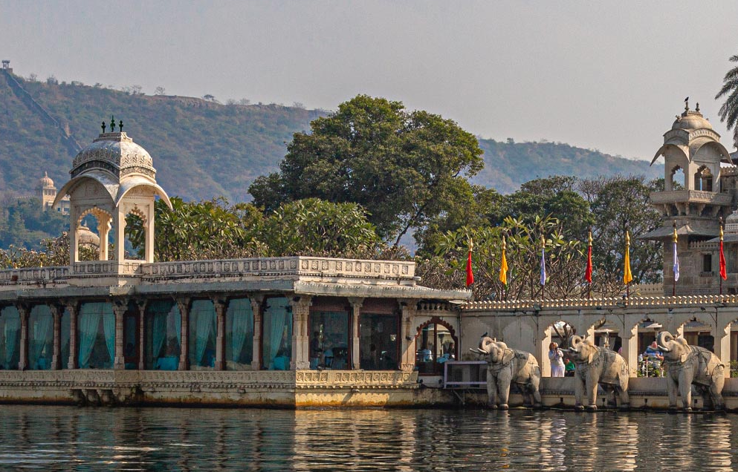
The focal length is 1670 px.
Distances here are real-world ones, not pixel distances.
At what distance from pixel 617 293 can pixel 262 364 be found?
703 inches

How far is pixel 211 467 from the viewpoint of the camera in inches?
1063

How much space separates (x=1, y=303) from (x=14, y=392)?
405 centimetres

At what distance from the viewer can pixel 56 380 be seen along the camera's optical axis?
65030 millimetres

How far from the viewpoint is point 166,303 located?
63.5 m

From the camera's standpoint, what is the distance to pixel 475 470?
26.1 metres

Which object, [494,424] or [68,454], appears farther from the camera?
[494,424]

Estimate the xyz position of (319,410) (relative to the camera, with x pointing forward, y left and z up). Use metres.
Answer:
(57.87, 1.71, -6.01)

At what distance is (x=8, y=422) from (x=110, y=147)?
19584 millimetres

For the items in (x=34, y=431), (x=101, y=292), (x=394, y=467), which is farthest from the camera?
(x=101, y=292)

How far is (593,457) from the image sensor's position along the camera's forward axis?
29351mm

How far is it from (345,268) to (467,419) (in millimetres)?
13162

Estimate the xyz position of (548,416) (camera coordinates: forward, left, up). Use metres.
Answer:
(50.56, -5.44, -5.51)

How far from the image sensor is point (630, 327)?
196 ft

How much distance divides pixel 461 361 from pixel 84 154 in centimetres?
1638

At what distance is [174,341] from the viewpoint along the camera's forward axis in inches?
2499

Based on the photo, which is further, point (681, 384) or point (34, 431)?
point (681, 384)

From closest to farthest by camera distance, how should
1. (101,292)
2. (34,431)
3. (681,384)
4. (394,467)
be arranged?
(394,467), (34,431), (681,384), (101,292)

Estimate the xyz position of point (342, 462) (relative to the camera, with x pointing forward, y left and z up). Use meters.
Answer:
(28.36, 0.45, -3.85)

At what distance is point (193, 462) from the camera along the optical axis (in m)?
28.2

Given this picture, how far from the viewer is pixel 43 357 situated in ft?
221

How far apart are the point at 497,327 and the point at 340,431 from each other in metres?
24.8
